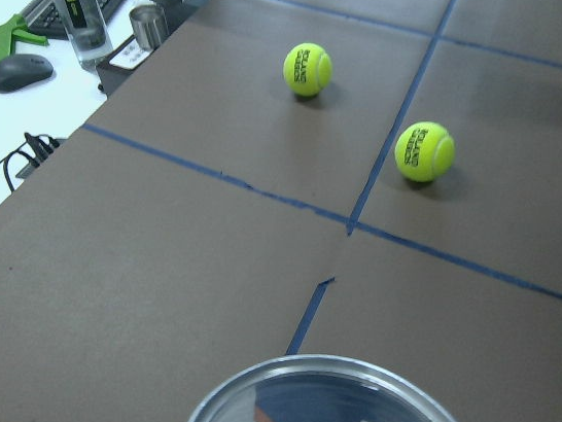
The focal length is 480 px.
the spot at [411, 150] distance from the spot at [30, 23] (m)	0.898
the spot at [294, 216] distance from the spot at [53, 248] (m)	0.279
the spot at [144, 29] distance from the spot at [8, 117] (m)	0.289
